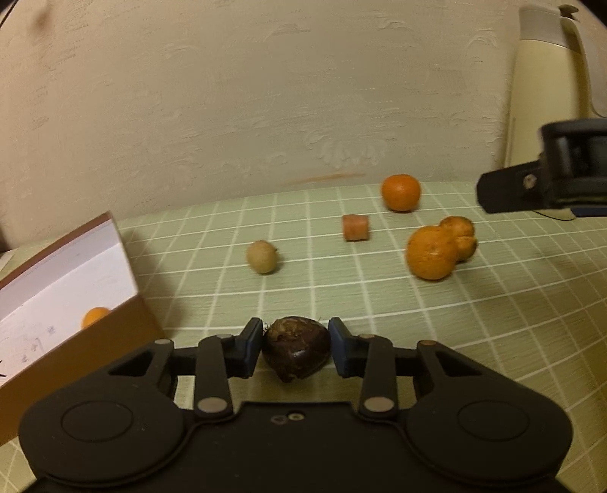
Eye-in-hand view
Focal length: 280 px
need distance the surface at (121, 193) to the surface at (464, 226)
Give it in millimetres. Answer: Straight-line distance, the surface at (121, 193) to the surface at (464, 226): 426 mm.
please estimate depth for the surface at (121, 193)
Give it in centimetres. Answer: Looking through the camera, the surface at (121, 193) is about 35.3 cm away.
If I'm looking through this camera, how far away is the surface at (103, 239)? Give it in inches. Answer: The distance between the lens and the surface at (103, 239) is 11.0 in.
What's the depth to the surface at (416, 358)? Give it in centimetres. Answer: From the lens, the surface at (416, 358) is about 8.6 cm away.
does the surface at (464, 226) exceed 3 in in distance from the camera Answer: yes
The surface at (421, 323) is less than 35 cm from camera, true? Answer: yes
